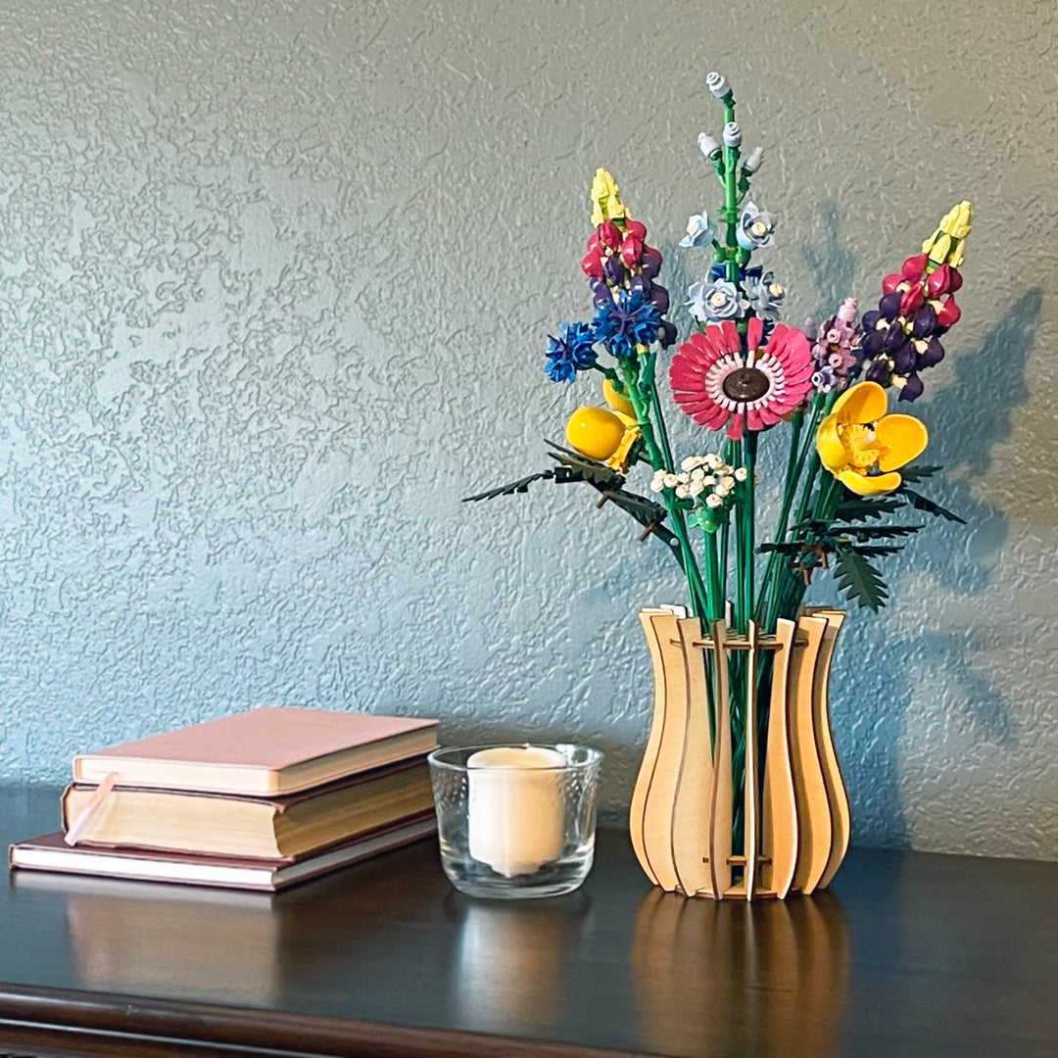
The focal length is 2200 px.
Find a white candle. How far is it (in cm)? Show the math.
Position in the image: (515, 807)
Opposite edges: (514, 745), (516, 874)
Span in the image = sqrt((516 - 514)**2 + (874 - 745)**2) = 129 px
Physical span ~ 7.3 cm
Depth = focal length * physical span / span in the image = 2200 * 7.3 / 129 = 124.5 cm
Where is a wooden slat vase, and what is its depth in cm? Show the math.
Position in the image: (705, 755)
Opposite edges: (740, 897), (750, 622)
Span in the image = sqrt((750 - 740)**2 + (897 - 622)**2) = 275 px
Physical span ~ 15.7 cm
Depth = focal length * physical span / span in the image = 2200 * 15.7 / 275 = 125.6 cm
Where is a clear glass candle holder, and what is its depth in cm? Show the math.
Position in the image: (516, 818)
Opposite edges: (438, 814), (595, 820)
Span in the image = sqrt((595 - 438)**2 + (820 - 814)**2) = 157 px
Physical span ~ 9.0 cm
Depth = focal length * physical span / span in the image = 2200 * 9.0 / 157 = 126.1 cm
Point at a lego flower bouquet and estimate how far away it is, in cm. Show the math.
Position in the image: (722, 525)
Opposite edges: (728, 87), (747, 893)
Span in the image = sqrt((747 - 728)**2 + (893 - 87)**2) = 806 px
Physical span ~ 46.2 cm
Depth = focal length * physical span / span in the image = 2200 * 46.2 / 806 = 126.1 cm
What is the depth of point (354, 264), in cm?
152.3
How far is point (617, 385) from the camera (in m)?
1.308
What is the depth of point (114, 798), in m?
1.321
